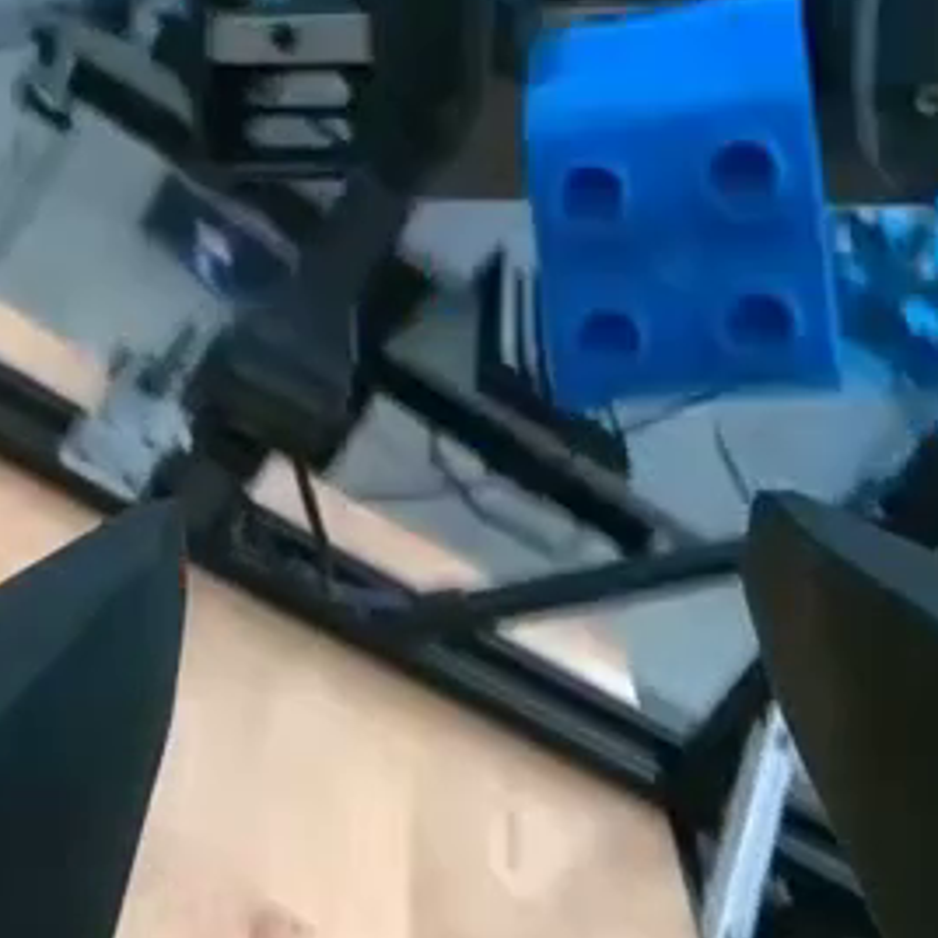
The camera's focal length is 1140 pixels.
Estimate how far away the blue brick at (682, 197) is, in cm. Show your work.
Physical size ≈ 3.0 cm
Endpoints: (532, 214), (821, 183)
Size in the image = sqrt((821 - 532)^2 + (214 - 183)^2) = 291 px
Distance from the camera = focal length * physical size / size in the image = 1140 * 3.0 / 291 = 11.8 cm
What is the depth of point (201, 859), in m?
0.488
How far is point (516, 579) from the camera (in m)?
0.675
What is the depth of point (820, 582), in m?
0.090
